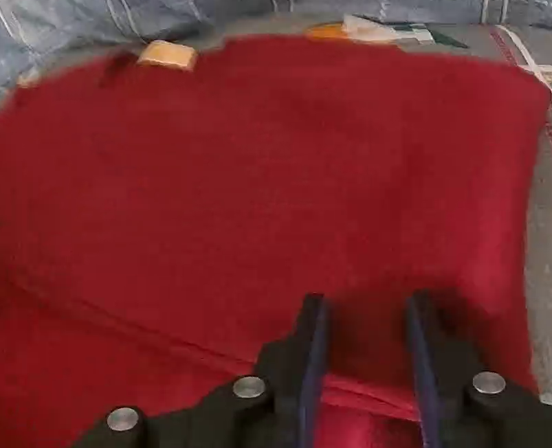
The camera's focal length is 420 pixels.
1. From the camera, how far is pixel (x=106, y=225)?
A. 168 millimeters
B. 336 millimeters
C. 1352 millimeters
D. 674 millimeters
A. 168 millimeters
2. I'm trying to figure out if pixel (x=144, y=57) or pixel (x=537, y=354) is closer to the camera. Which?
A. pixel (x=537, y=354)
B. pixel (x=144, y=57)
A. pixel (x=537, y=354)
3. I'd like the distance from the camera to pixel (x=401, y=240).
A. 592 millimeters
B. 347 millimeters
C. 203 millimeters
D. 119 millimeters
D. 119 millimeters
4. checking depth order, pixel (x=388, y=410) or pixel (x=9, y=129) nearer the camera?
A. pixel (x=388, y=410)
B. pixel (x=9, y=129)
A. pixel (x=388, y=410)
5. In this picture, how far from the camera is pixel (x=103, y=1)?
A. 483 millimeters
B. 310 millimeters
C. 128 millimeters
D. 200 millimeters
B. 310 millimeters
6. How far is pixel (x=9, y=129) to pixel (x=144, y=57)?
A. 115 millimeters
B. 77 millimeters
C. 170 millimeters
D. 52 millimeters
A. 115 millimeters
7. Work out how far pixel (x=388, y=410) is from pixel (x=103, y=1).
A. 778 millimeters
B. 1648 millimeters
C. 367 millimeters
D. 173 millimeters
C. 367 millimeters
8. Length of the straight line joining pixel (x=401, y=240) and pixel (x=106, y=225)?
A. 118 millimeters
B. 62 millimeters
A. 118 millimeters
